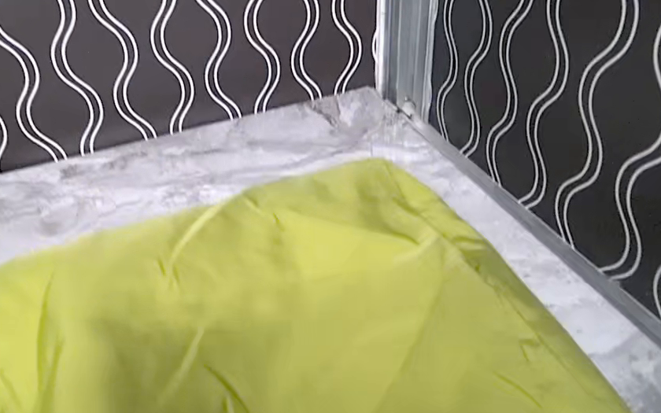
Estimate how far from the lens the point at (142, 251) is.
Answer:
217 millimeters
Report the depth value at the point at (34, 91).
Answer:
419 millimeters
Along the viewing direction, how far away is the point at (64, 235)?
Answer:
336 millimeters
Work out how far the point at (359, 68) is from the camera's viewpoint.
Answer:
525 millimeters
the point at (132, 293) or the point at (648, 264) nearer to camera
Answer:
the point at (132, 293)
